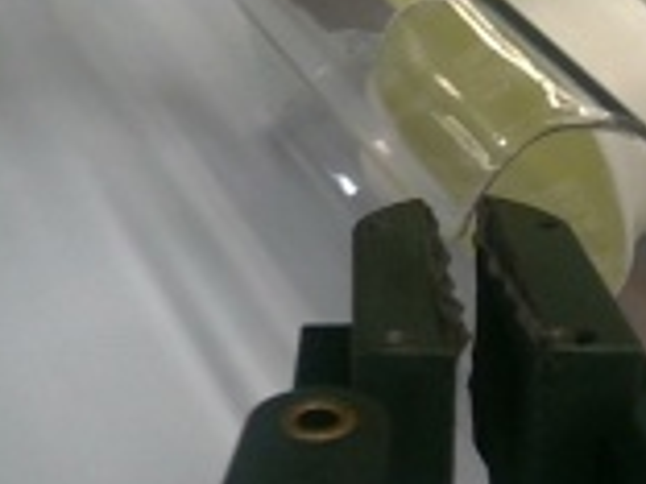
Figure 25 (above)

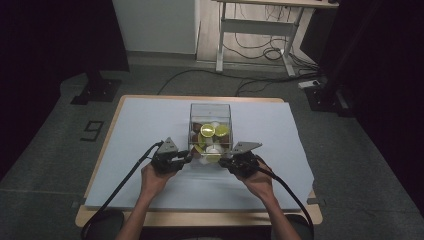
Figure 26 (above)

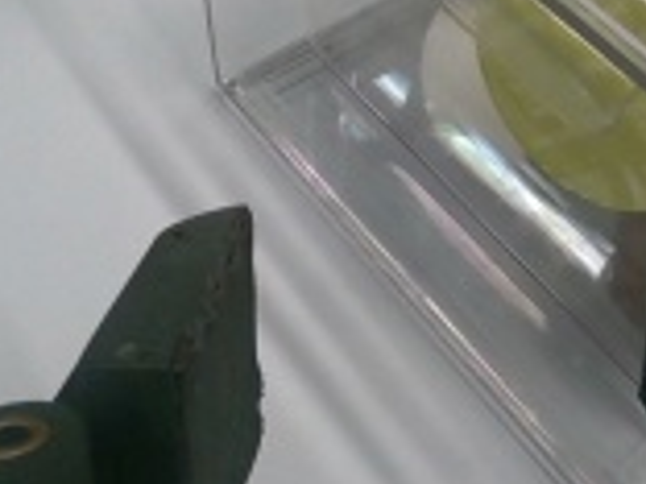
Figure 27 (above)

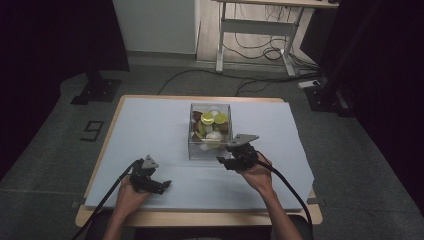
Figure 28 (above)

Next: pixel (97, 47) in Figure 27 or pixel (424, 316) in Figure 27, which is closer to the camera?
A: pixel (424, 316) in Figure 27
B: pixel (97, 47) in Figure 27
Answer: A
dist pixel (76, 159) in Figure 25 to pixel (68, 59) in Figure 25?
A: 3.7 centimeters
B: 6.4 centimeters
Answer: A
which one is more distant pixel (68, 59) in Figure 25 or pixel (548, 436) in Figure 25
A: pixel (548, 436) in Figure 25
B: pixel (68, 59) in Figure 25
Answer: B
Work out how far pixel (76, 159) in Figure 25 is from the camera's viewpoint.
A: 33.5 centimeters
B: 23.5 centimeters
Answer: B
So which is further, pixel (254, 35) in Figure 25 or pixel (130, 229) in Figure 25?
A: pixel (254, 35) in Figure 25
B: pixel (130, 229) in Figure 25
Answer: A
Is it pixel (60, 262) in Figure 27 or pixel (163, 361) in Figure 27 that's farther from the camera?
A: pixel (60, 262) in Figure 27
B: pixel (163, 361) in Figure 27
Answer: A
